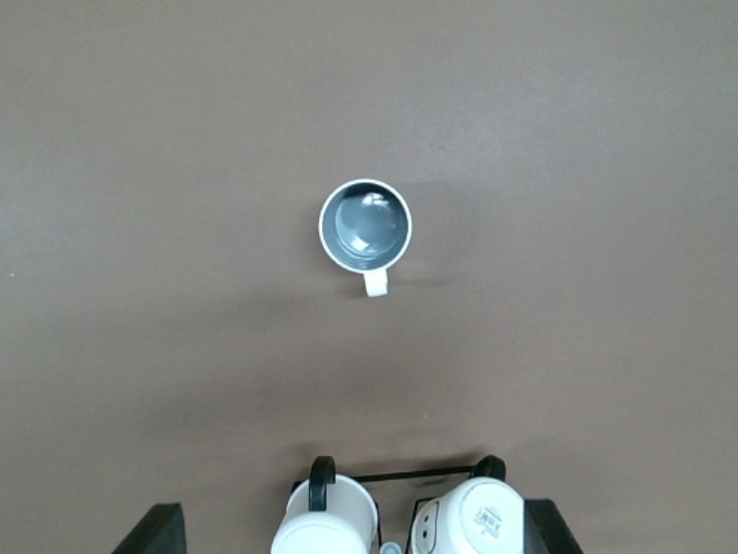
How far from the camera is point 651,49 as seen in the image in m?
0.561

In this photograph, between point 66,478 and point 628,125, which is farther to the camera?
point 66,478

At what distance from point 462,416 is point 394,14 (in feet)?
1.381

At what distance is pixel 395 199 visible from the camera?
1.844ft

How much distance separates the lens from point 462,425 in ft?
2.043

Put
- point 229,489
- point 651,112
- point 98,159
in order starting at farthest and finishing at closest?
point 229,489, point 98,159, point 651,112

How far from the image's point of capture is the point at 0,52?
1.968ft

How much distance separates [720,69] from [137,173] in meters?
0.598

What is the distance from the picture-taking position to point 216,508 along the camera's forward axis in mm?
653

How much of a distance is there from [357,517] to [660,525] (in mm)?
356

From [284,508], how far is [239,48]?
49.7 centimetres

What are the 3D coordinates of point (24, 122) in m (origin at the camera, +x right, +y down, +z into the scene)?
(-0.353, -0.158, 0.608)

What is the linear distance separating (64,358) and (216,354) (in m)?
0.169

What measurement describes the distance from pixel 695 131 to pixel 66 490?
2.586ft

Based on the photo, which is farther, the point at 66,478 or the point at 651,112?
the point at 66,478

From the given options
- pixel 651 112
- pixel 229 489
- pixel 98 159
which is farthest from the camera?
pixel 229 489

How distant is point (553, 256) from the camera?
0.594 m

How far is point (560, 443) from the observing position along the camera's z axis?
61.9 centimetres

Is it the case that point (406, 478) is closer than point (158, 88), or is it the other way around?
point (158, 88)

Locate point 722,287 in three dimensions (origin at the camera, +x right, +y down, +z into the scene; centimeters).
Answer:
(37.3, 1.1, 58.7)

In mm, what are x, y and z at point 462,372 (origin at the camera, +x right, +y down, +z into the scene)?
(102, 103, 615)

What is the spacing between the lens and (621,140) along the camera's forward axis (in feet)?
1.884

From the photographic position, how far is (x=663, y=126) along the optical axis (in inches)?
22.44
